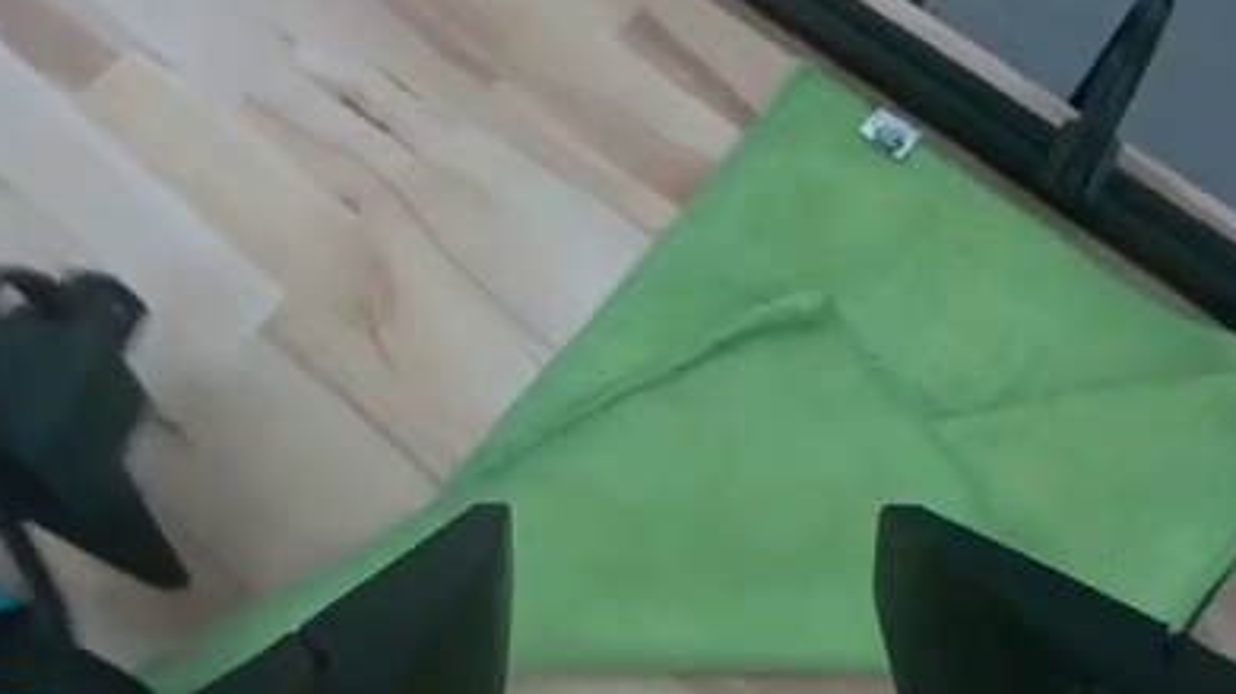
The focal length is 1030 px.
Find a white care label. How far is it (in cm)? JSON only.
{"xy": [892, 134], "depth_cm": 42.2}
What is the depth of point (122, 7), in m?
0.478
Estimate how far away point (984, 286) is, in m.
0.405
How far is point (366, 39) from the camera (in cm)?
46.3
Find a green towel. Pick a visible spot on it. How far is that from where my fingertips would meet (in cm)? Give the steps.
Where the fingertips would meet: at (693, 540), depth: about 10.9 cm
Green towel: at (863, 347), depth: about 39.7 cm
Forward = object depth - fingertip depth = 39.7 - 10.9 = 28.8 cm
Right of the fingertips: about 9.4 cm
Down from the fingertips: about -2.5 cm
Total distance = sqrt(forward^2 + right^2 + down^2) = sqrt(28.8^2 + 9.4^2 + (-2.5)^2) = 30.4 cm
